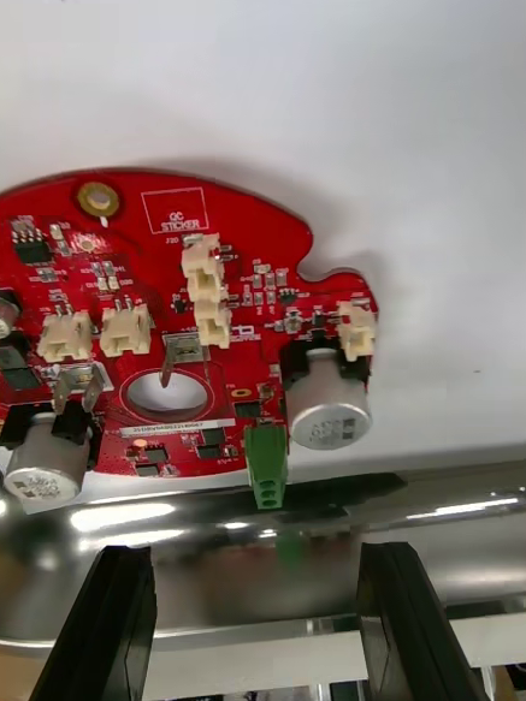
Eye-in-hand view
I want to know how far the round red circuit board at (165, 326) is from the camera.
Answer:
Seen from the camera, the round red circuit board at (165, 326) lies at a depth of 9.1 centimeters.
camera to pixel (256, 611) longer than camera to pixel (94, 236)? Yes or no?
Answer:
yes
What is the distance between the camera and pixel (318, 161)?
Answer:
Judging by eye, pixel (318, 161) is 8.5 centimeters from the camera.
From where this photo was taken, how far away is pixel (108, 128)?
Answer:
The picture puts pixel (108, 128) at a depth of 8.0 centimeters.
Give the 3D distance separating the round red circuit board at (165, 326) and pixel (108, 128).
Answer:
The actual distance between the round red circuit board at (165, 326) and pixel (108, 128) is close to 3.6 centimeters.
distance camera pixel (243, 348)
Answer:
Pixel (243, 348) appears at a camera distance of 9.7 centimeters.
